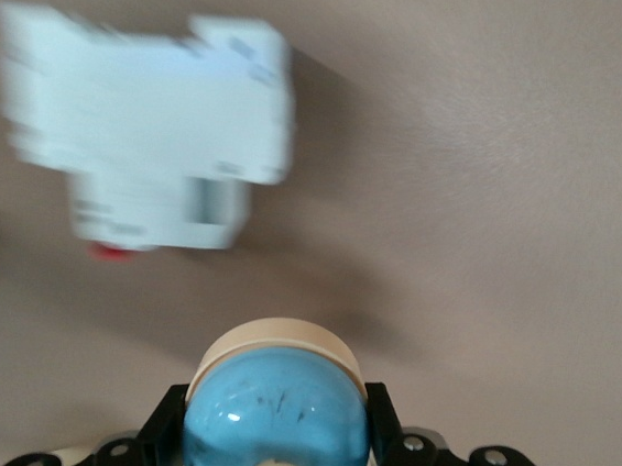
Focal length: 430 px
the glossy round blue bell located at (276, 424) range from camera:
11 centimeters
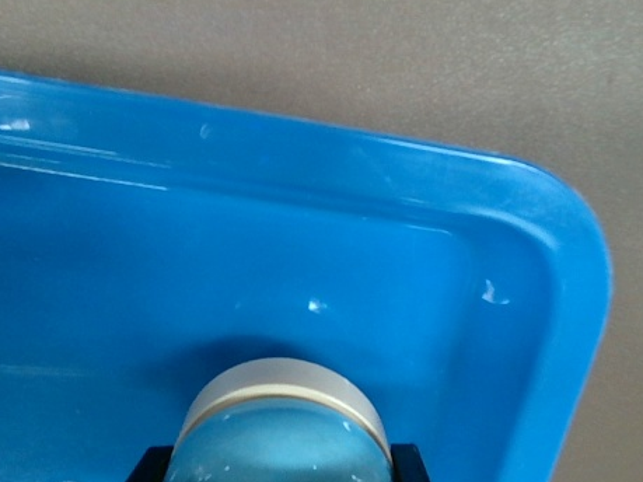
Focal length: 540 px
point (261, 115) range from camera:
11 centimeters
